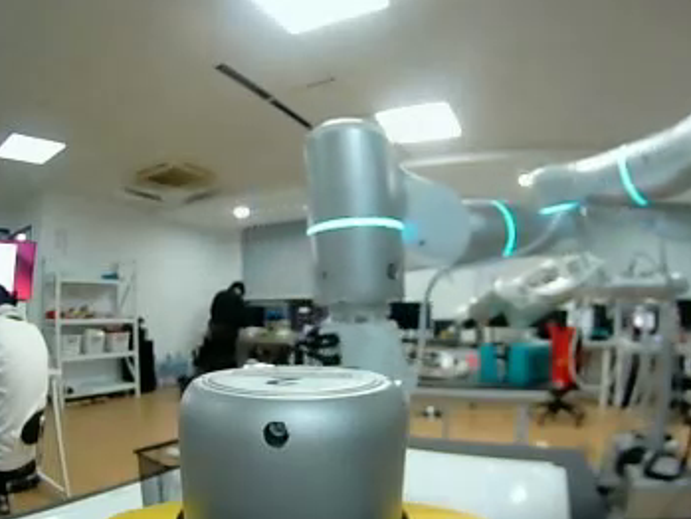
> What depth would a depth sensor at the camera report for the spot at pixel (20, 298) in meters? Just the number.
1.85
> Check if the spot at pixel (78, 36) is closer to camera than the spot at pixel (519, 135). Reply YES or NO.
YES.
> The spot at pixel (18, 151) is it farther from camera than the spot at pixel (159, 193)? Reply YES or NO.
NO.
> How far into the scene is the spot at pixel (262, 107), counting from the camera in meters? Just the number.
3.11
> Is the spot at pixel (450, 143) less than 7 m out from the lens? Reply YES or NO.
YES.
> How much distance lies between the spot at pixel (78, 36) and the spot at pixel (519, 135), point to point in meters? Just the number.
3.52
